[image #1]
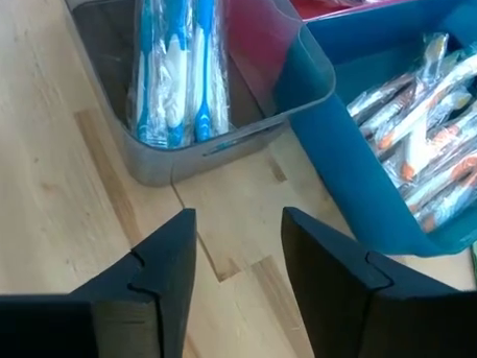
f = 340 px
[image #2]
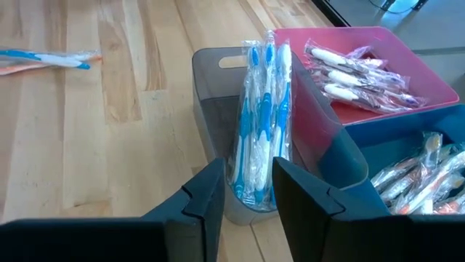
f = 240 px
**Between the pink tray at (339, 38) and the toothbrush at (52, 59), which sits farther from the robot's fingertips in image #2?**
The pink tray

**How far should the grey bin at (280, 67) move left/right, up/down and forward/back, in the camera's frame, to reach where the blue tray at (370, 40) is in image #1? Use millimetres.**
Right: 96 mm, then up: 42 mm, then forward: 53 mm

